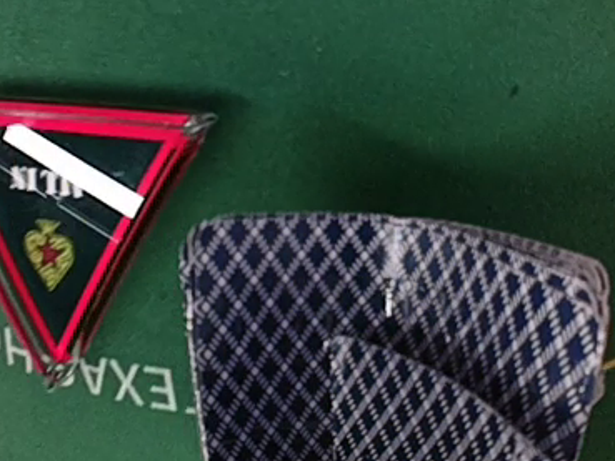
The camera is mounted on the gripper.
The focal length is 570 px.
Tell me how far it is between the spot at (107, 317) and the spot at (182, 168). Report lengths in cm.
3.8 centimeters

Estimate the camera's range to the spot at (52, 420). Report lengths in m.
0.127 meters

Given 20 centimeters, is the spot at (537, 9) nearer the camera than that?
Yes

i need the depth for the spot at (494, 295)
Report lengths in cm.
6.1 centimeters

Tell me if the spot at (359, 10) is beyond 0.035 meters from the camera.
Yes

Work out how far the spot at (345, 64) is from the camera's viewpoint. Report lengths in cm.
8.9 centimeters

